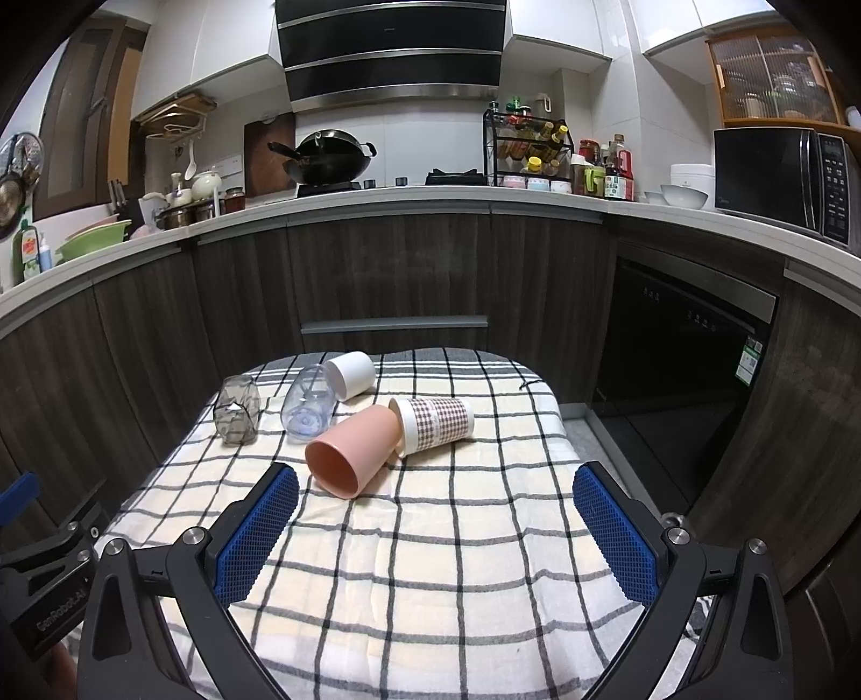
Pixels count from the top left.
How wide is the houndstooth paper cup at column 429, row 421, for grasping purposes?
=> 5.7 cm
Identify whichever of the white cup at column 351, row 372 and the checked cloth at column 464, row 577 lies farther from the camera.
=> the white cup
